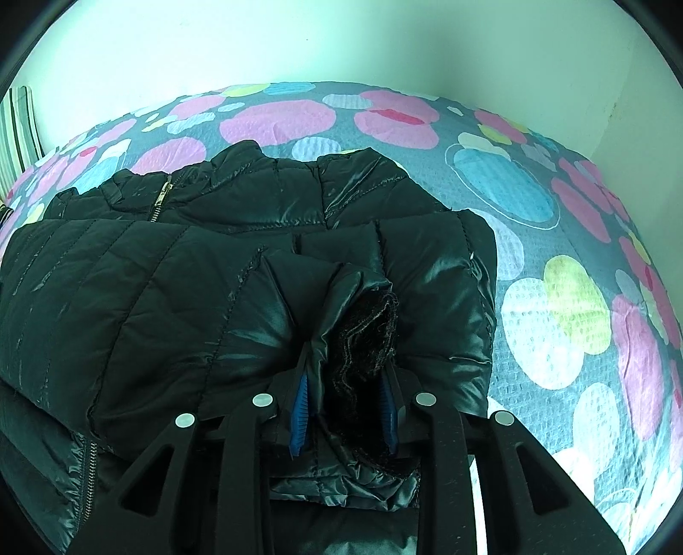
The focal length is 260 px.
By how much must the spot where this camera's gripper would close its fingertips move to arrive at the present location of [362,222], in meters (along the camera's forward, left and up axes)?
(0.026, -0.009, 0.075)

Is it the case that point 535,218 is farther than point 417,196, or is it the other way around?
point 535,218

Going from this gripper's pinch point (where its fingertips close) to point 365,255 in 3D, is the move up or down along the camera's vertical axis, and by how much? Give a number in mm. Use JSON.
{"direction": "up", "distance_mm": 51}

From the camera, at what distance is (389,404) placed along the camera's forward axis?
0.075m

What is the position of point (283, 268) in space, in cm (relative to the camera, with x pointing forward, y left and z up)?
(11.1, 2.7, 0.7)

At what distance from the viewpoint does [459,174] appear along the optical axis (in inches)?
9.78

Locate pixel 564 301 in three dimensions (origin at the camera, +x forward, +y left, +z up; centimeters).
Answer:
(16.5, -18.6, -1.3)

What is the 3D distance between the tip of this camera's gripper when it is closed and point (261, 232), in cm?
8.9

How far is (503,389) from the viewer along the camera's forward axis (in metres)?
0.126

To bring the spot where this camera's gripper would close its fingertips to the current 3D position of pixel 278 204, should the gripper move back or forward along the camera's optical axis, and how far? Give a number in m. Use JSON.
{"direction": "forward", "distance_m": 0.032}

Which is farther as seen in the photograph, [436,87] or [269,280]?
[436,87]

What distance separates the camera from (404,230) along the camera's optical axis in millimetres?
132

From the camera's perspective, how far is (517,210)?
226 mm

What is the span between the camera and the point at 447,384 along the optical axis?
94mm

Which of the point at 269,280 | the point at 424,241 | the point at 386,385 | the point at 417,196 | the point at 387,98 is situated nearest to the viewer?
the point at 386,385

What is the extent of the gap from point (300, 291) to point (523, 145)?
503 mm

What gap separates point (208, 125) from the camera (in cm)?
28.1

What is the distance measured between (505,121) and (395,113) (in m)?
0.308

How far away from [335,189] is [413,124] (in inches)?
9.32

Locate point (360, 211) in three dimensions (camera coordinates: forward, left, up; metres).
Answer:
(0.160, -0.009, 0.047)

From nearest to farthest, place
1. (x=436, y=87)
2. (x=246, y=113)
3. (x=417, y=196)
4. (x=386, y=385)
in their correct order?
(x=386, y=385)
(x=417, y=196)
(x=246, y=113)
(x=436, y=87)

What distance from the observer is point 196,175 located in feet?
0.570

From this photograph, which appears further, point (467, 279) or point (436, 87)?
point (436, 87)

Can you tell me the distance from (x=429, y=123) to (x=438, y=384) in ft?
1.225

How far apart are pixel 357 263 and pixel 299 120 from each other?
27.0cm

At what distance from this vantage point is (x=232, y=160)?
17.9 cm
